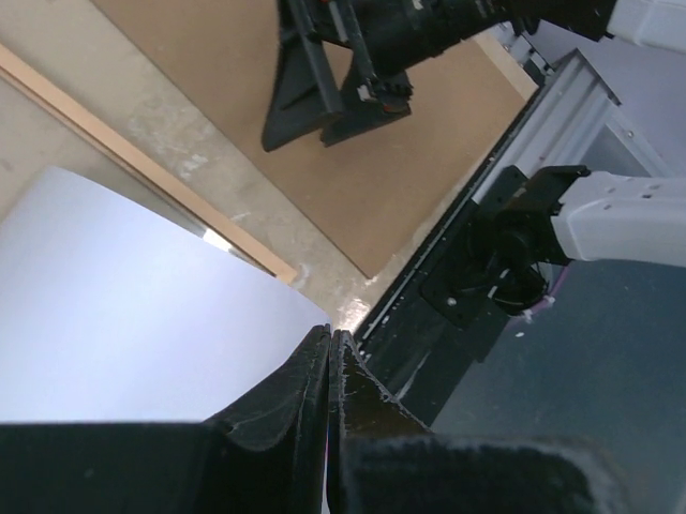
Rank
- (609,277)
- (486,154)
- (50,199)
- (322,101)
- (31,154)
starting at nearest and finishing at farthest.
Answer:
(322,101) < (50,199) < (31,154) < (486,154) < (609,277)

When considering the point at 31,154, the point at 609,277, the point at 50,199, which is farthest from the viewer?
the point at 609,277

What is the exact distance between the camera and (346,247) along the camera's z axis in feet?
1.558

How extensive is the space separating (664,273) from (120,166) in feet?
2.224

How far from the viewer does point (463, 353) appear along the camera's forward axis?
50.7 cm

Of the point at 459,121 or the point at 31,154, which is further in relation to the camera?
the point at 459,121

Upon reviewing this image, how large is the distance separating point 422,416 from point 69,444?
0.489 m

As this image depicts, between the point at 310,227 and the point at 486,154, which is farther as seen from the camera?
the point at 486,154

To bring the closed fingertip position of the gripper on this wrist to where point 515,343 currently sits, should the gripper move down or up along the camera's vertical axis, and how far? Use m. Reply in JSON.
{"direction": "down", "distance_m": 0.075}

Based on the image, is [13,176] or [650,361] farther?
[650,361]

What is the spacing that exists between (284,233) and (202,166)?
0.100 metres

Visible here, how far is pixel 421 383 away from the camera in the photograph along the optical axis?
48.8 centimetres

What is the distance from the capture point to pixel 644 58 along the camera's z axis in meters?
0.551

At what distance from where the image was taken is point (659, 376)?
23.39 inches

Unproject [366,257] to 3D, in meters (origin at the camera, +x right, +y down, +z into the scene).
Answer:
(0.024, 0.001, 0.480)

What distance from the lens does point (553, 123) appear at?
0.580 meters

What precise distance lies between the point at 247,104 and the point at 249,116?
0.039ft

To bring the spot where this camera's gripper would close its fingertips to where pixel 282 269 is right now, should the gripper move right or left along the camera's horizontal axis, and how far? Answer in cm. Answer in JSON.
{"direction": "left", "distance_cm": 5.3}

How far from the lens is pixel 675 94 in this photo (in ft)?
1.824

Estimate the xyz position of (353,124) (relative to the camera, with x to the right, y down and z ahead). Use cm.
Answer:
(0.9, -12.1, 42.1)

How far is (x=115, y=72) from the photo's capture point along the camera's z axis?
424 millimetres

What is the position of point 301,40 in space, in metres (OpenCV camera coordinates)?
(-0.028, -0.147, 0.312)

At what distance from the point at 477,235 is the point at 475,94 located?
0.573 feet

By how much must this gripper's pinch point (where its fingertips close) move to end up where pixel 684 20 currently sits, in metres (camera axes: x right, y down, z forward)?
(0.169, -0.140, 0.068)

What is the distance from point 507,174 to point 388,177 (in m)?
0.156

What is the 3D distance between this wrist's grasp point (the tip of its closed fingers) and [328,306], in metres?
0.319

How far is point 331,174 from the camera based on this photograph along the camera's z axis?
478mm
